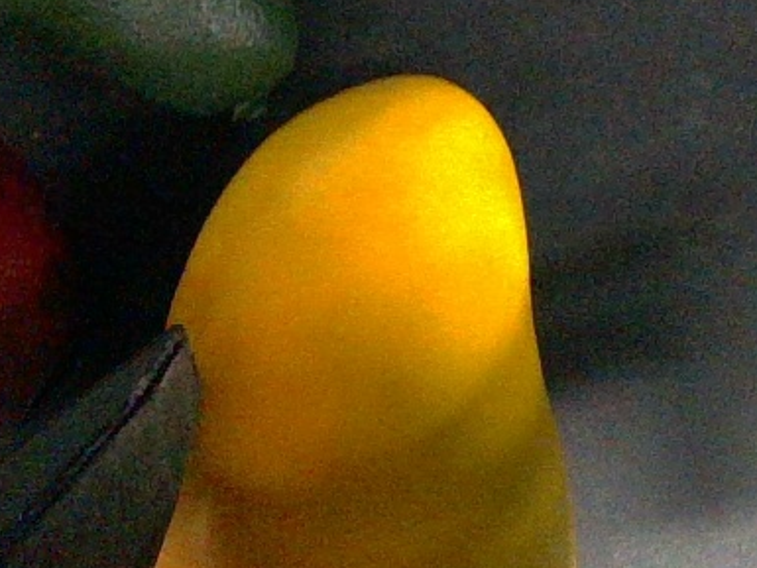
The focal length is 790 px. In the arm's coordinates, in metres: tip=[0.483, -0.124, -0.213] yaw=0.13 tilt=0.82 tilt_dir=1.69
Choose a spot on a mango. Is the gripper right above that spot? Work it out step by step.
Mango: pixel (380, 384)
Going straight down, the gripper lands at: (501, 352)
Gap right in the image ≈ -0.015 m
Gap up in the image ≈ -0.004 m
Image right, in the arm's axes = (cos(yaw), sin(yaw)) = (cos(0.13), sin(0.13)) = (0.992, 0.130)
Image up, in the arm's axes = (-sin(yaw), cos(yaw)) = (-0.130, 0.992)
Move = gap right × image right + gap up × image up = -0.015 × (0.992, 0.130) + (-0.004) × (-0.130, 0.992) = (-0.014, -0.006) m
Target = tip + move = (0.483, -0.124) + (-0.014, -0.006) = (0.469, -0.130) m
Distance to move = √((-0.014)² + (-0.006)²) = 0.015 m
Lined up (within 0.02 m)? 0.015 < 0.02, so yes
